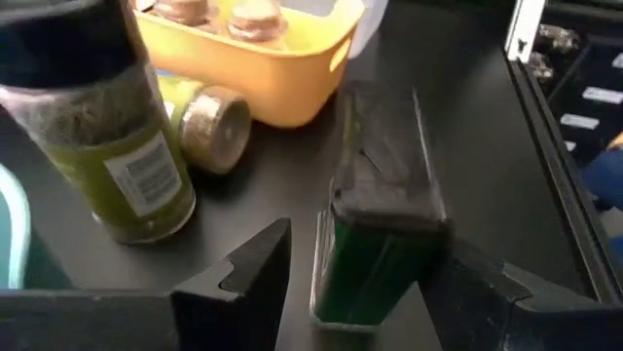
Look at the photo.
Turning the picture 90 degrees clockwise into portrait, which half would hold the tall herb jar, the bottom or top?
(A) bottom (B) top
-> B
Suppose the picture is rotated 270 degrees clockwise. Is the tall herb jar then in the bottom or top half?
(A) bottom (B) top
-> A
